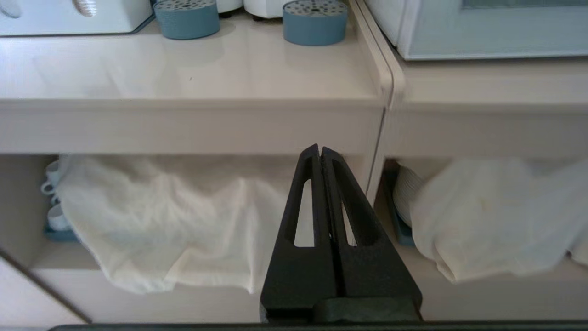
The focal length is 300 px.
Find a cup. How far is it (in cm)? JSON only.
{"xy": [58, 221], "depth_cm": 78.3}
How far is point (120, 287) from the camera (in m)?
0.765
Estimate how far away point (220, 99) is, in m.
0.406
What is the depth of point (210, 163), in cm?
70.8
